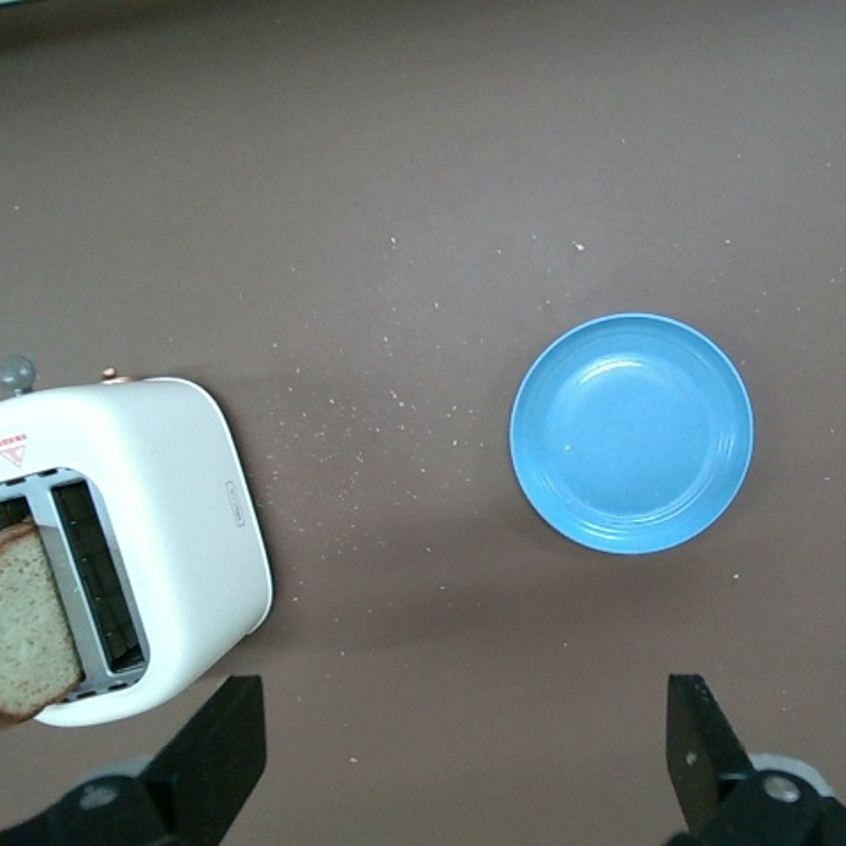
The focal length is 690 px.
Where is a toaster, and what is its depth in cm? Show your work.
Pixel: (124, 467)
Opposite edges: (59, 388), (163, 700)
Size in pixels = sqrt((163 - 59)^2 + (700 - 388)^2) = 329 px
Actual size ≈ 21.2 cm
Depth = focal length * actual size / size in pixels = 690 * 21.2 / 329 = 44.5 cm
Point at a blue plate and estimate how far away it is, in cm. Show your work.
Pixel: (633, 413)
Opposite edges: (512, 433), (753, 433)
Size in pixels = 753 - 512 = 241 px
Actual size ≈ 19.7 cm
Depth = focal length * actual size / size in pixels = 690 * 19.7 / 241 = 56.4 cm
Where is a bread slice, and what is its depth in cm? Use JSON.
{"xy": [9, 660], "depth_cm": 39.4}
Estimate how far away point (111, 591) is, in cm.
46.3
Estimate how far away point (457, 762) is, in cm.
61.3
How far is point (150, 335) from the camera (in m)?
0.580
